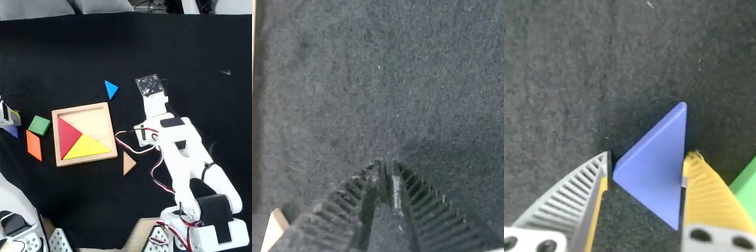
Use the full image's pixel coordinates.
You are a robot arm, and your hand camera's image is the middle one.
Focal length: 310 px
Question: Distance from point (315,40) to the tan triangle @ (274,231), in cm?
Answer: 8.5 cm.

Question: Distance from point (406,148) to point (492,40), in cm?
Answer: 5.9 cm.

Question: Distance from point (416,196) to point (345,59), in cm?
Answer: 6.6 cm.

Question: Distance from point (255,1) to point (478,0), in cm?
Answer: 9.3 cm.

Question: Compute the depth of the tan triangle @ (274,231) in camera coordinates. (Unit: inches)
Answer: 5.6 in.

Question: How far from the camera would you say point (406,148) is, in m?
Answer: 0.136 m.

